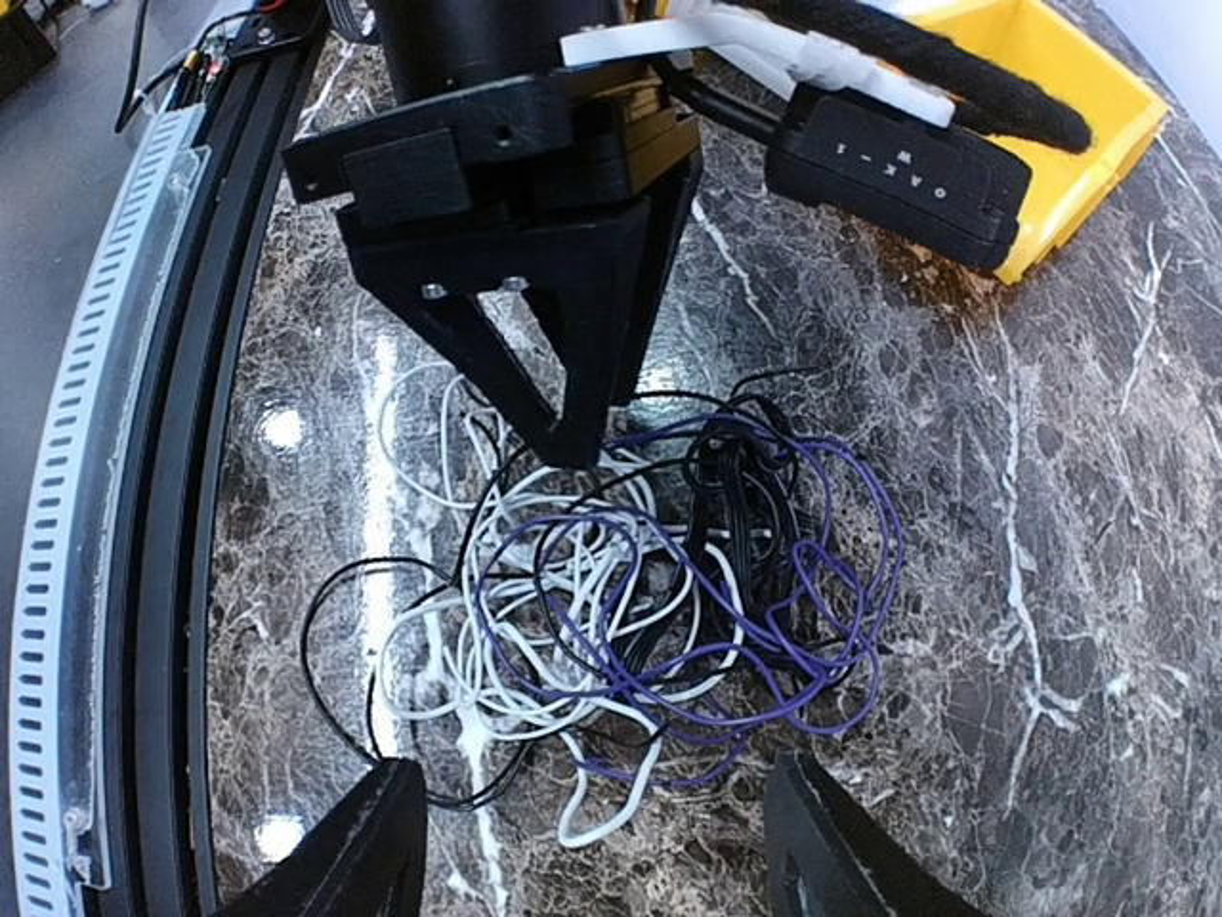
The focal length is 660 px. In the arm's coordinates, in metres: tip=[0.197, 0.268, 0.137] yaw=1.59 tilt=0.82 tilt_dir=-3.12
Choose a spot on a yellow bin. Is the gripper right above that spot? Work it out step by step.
Yellow bin: pixel (1020, 37)
Going straight down, the gripper lands at: (597, 746)
Error right in the picture ≈ 0.257 m
Error up in the picture ≈ 0.353 m
Picture right, in the arm's axes = (cos(yaw), sin(yaw)) = (cos(1.59), sin(1.59)) = (-0.019, 1.000)
Picture up, in the arm's axes = (-sin(yaw), cos(yaw)) = (-1.000, -0.019)
Move = error right * picture right + error up * picture up = 0.257 * (-0.019, 1.000) + 0.353 * (-1.000, -0.019) = (-0.358, 0.250) m
Goal = tip + move = (0.197, 0.268) + (-0.358, 0.250) = (-0.161, 0.518) m
Distance to move = sqrt((-0.358)^2 + 0.250^2) = 0.437 m
Lined up (within 0.02 m)? 0.437 >= 0.02, so no
